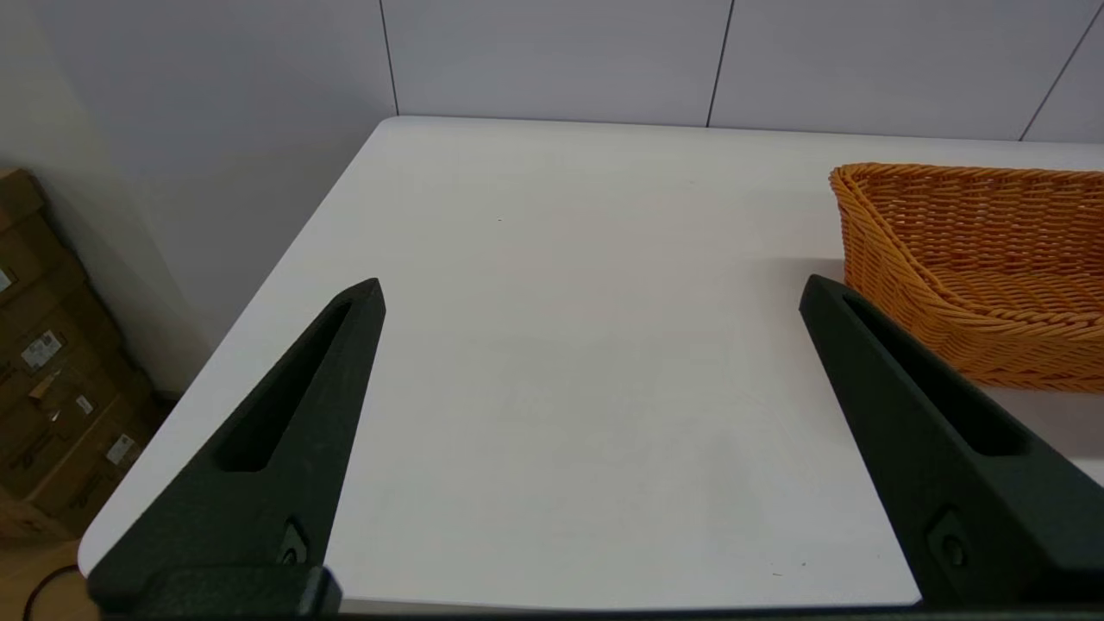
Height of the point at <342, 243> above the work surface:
0.0 cm
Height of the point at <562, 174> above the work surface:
0.0 cm
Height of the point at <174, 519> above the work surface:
21.2 cm
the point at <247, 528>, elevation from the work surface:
21.2 cm
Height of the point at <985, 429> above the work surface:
21.2 cm
